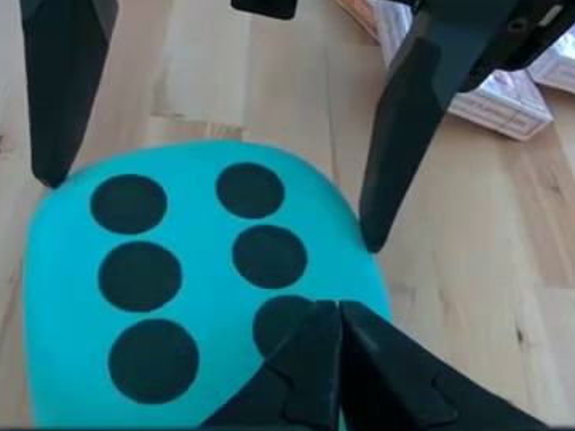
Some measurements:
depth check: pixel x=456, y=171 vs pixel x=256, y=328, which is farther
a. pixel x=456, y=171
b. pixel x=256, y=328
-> a.
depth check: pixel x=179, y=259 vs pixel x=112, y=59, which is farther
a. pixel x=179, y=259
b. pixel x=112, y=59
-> b.
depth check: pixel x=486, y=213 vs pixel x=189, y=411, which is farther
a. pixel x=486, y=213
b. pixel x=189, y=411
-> a.
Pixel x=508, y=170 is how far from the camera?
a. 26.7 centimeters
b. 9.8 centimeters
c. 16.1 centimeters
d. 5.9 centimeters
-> a.
